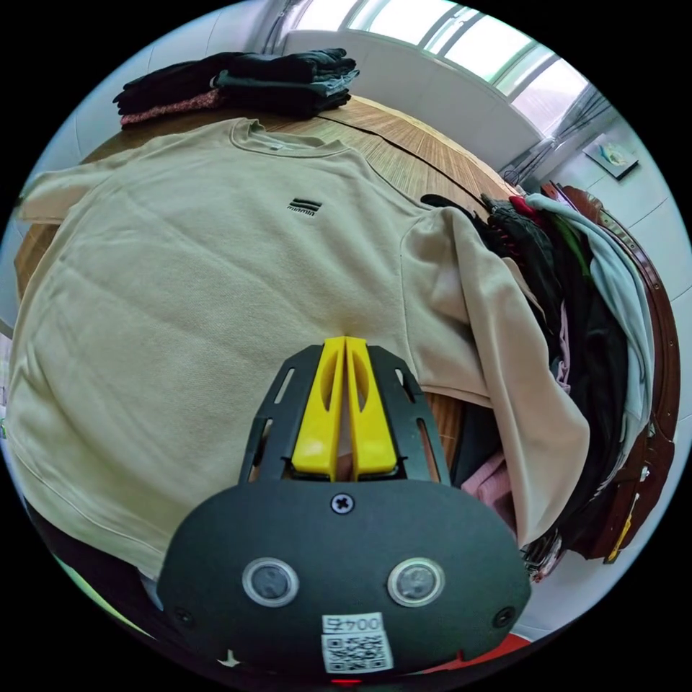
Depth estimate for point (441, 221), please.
Around 20.5 centimetres.
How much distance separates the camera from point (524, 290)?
Looks like 27.3 centimetres.
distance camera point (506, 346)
Its depth is about 15.8 centimetres.
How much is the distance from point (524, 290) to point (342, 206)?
Somewhere around 34.2 centimetres.
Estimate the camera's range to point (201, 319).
That's 12.6 centimetres.
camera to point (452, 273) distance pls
Somewhere near 19.4 centimetres.
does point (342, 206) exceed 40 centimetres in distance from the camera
nope
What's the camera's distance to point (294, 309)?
I'd say 14.9 centimetres.
